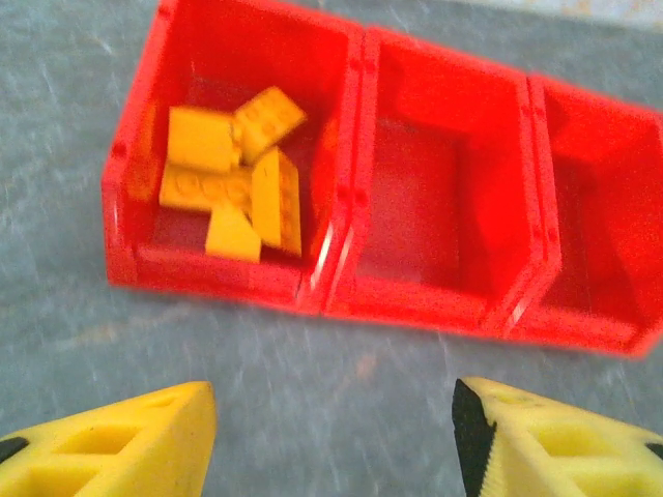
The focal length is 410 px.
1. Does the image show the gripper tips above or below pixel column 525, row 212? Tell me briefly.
The gripper tips appear below pixel column 525, row 212 in the image.
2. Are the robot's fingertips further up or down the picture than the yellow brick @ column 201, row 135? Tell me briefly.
In the picture, the robot's fingertips appear further down.
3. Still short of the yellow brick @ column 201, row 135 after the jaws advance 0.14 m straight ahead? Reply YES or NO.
YES
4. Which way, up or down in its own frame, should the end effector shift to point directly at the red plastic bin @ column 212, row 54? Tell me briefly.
Move up.
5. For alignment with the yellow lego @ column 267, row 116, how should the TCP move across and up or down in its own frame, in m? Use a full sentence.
The gripper should go 0.045 m to the left and 0.032 m up.
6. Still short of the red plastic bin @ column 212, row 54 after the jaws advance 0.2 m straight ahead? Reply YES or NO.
YES
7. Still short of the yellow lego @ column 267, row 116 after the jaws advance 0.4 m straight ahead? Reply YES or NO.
NO
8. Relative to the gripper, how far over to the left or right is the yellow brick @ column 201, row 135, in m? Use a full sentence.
To be in line with the yellow brick @ column 201, row 135, the fingertips should slide 0.081 m to the left.
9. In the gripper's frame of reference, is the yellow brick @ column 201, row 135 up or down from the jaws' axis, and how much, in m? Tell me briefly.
Go 0.026 m up.
